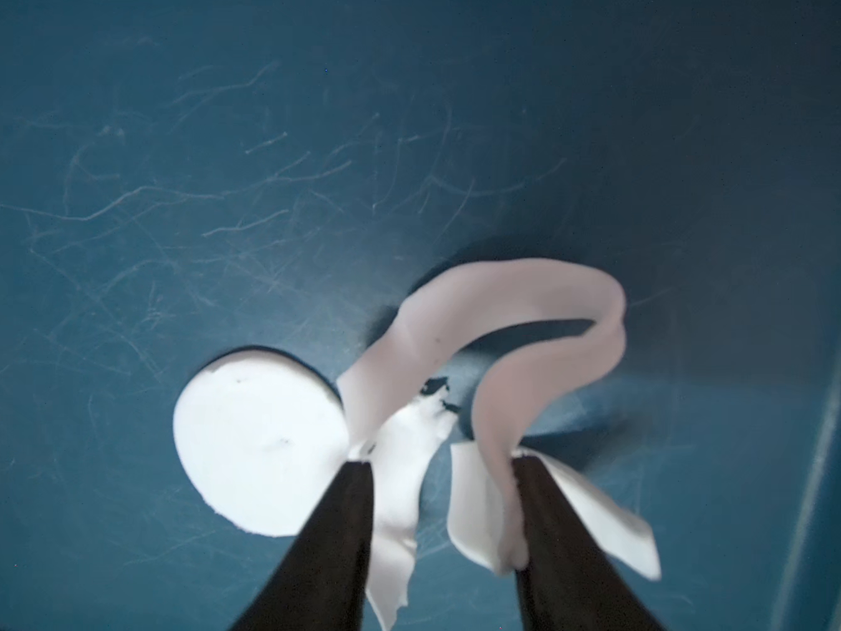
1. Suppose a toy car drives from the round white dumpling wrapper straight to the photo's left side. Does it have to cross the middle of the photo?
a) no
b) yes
a
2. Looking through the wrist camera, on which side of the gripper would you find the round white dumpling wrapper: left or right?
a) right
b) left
b
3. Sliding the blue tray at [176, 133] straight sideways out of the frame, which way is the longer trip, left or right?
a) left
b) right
b
